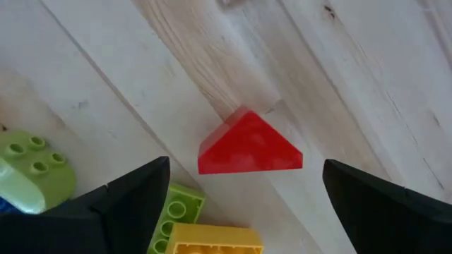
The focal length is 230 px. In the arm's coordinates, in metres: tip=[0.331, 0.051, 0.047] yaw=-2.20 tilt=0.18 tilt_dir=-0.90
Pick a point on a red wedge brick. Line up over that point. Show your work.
Red wedge brick: pixel (248, 144)
Spot straight below the gripper: (242, 151)
Gap right in the picture ≈ 0.003 m
Gap up in the picture ≈ 0.004 m
Picture right, in the arm's axes = (cos(yaw), sin(yaw)) = (cos(-2.20), sin(-2.20)) = (-0.589, -0.808)
Picture up, in the arm's axes = (-sin(yaw), cos(yaw)) = (0.808, -0.589)
Move = gap right * picture right + gap up * picture up = 0.003 * (-0.589, -0.808) + 0.004 * (0.808, -0.589) = (0.001, -0.005) m
Target = tip + move = (0.331, 0.051) + (0.001, -0.005) = (0.332, 0.046) m
Distance to move = sqrt(0.001^2 + (-0.005)^2) = 0.005 m
Lined up before moving (within 0.02 m)? 0.005 < 0.02, so yes
